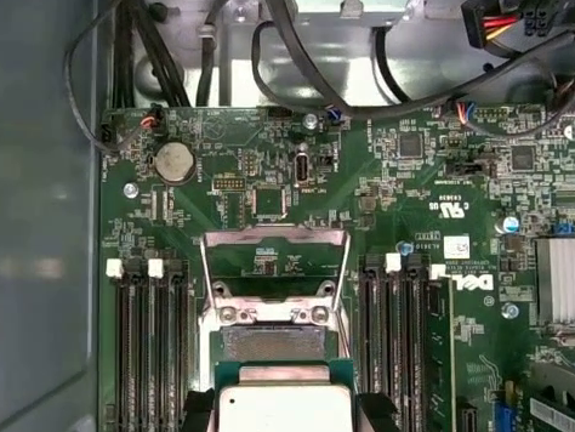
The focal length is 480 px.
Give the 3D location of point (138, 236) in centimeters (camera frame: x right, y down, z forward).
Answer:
(-7.8, 1.0, 24.6)

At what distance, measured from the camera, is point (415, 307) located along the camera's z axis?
0.805 feet

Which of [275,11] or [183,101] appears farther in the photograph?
[183,101]

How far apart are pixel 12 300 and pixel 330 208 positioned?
0.152 meters

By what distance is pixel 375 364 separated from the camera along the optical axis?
9.59 inches

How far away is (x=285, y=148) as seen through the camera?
25.3 cm

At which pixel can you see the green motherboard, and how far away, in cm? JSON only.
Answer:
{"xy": [414, 185], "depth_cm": 25.4}

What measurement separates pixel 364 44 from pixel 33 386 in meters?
0.235

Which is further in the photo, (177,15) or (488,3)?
(177,15)

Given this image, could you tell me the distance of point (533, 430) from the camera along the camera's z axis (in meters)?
0.218

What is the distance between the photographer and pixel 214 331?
243mm

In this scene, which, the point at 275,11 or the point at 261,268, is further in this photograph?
the point at 261,268

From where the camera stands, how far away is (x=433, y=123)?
0.257 m

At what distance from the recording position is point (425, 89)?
27.2 centimetres

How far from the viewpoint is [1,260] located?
155 mm

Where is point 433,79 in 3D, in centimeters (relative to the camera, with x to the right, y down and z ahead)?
(8.1, -7.6, 27.3)

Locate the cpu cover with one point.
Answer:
[275, 237]

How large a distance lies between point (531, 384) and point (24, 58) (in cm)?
25.4

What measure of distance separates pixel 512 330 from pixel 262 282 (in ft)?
0.426
